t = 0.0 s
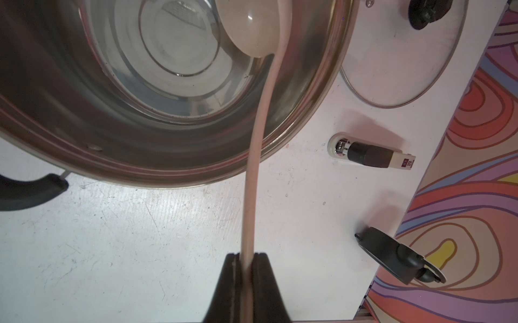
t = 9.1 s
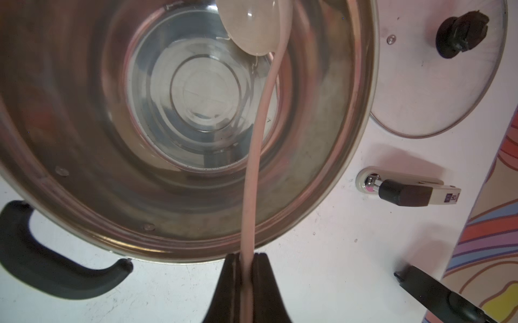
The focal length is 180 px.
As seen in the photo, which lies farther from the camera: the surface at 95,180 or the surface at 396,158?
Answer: the surface at 396,158
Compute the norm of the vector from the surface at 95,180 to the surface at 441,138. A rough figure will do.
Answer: 46 cm
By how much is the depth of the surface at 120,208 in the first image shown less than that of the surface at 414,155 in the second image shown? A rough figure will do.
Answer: 5 cm
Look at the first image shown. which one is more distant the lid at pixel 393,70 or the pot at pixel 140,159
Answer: the lid
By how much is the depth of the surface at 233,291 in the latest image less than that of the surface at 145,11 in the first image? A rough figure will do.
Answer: 13 cm
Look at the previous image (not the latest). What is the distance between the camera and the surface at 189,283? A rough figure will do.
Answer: 30 cm
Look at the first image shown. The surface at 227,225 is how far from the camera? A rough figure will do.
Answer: 29 cm
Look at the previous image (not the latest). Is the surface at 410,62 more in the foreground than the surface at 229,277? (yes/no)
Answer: no
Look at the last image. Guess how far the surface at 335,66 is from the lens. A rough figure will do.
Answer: 16 cm
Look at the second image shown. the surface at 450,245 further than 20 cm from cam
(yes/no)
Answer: yes
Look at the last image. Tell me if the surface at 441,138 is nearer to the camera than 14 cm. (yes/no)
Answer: no
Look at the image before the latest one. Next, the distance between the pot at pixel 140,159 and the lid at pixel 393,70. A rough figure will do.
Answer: 37 cm
